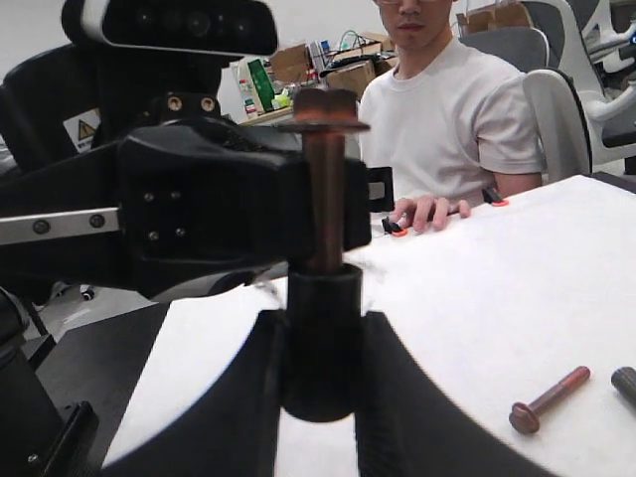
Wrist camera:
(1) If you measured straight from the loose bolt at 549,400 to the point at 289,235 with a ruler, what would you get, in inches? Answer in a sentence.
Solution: I get 11 inches.
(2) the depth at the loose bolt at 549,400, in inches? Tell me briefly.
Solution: Roughly 12 inches from the viewpoint.
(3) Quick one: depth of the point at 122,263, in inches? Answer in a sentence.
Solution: The camera is 6 inches from the point at 122,263.
